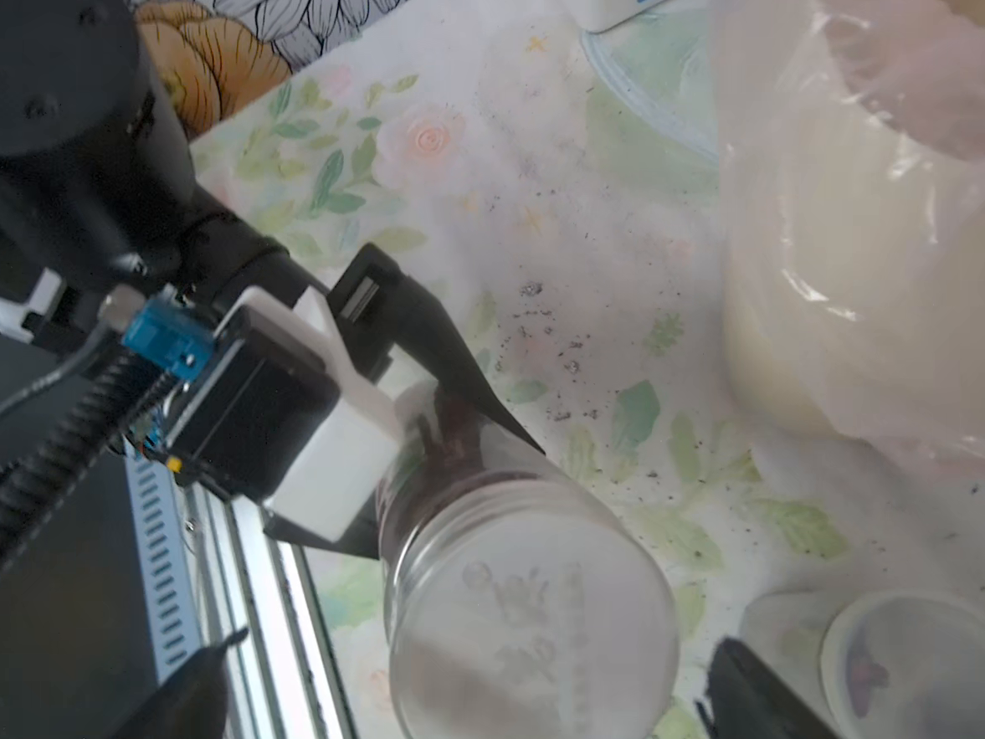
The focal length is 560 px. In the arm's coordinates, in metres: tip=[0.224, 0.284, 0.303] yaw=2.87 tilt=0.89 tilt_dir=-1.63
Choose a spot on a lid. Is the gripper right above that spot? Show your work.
Lid: pixel (536, 628)
Where the gripper would land: (490, 660)
Gap right in the picture ≈ 0.010 m
Gap up in the picture ≈ 0.006 m
Picture right, in the arm's axes = (cos(yaw), sin(yaw)) = (cos(2.87), sin(2.87)) = (-0.963, 0.268)
Picture up, in the arm's axes = (-sin(yaw), cos(yaw)) = (-0.268, -0.963)
Move = gap right × picture right + gap up × picture up = 0.010 × (-0.963, 0.268) + 0.006 × (-0.268, -0.963) = (-0.011, -0.003) m
New position = tip + move = (0.224, 0.284) + (-0.011, -0.003) = (0.213, 0.281) m
Length of the move = √((-0.011)² + (-0.003)²) = 0.011 m
Lined up (within 0.02 m)? 0.011 < 0.02, so yes
